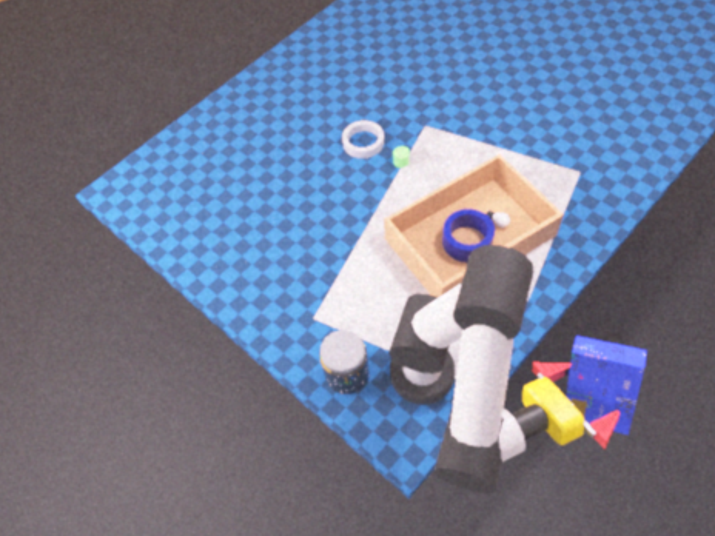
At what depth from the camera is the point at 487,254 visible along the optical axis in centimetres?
90.4

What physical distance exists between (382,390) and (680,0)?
134.1 cm

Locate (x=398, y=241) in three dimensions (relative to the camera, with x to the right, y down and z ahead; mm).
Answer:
(84, -55, 1340)

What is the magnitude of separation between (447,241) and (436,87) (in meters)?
0.503

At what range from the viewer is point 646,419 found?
72.10 inches

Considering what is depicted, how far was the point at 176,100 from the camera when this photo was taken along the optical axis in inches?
103.45

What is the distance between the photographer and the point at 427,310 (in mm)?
1027

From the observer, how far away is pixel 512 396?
6.201 ft

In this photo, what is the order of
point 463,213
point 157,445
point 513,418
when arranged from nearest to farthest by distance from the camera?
point 513,418 < point 463,213 < point 157,445

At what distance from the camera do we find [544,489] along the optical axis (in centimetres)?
175.3

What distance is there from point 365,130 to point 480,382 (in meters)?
0.831

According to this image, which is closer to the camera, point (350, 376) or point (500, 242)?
point (350, 376)

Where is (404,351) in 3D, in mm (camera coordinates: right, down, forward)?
(76, 135, 1061)

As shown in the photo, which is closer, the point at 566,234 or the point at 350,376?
the point at 350,376

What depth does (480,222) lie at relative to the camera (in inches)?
54.27

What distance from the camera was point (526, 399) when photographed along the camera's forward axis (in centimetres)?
107.1

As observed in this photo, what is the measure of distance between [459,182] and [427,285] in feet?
0.797

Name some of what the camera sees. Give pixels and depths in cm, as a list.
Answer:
- jar [344,362]: 114.9 cm
- box [604,381]: 103.5 cm
